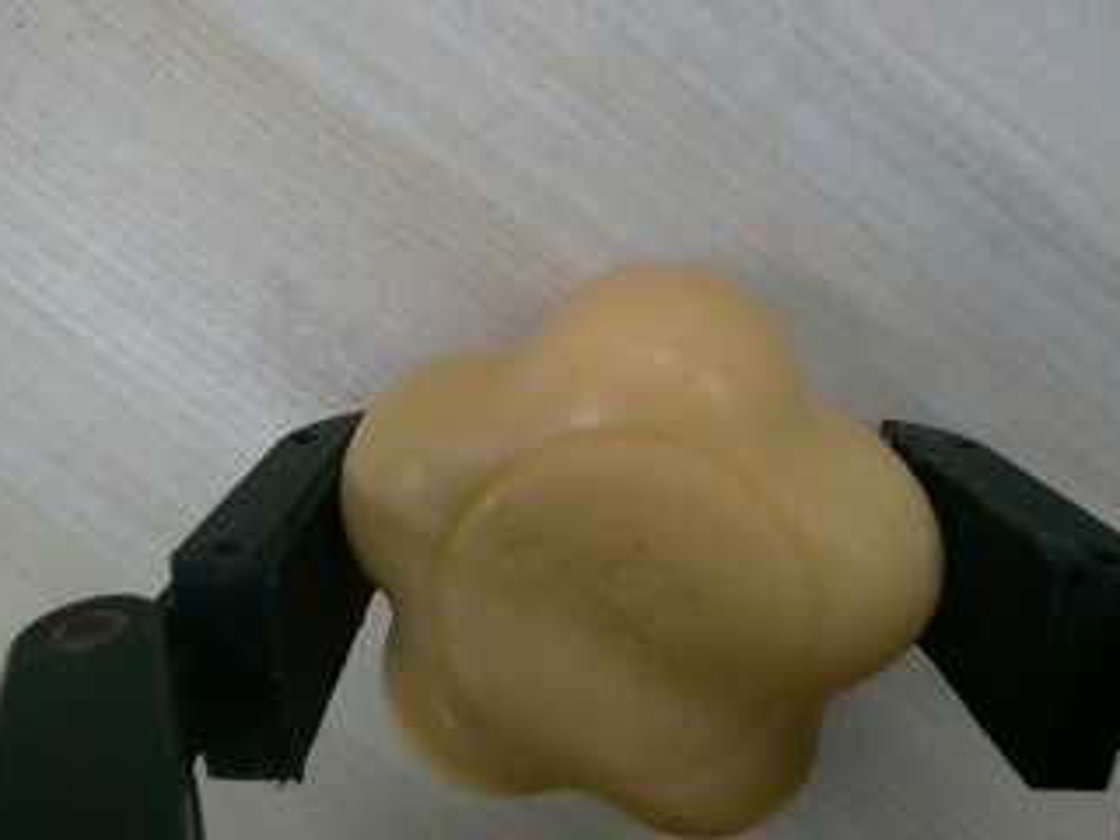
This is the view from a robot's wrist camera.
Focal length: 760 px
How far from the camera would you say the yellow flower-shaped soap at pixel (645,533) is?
6.6 cm.
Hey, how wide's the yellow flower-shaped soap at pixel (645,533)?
5.2 cm.
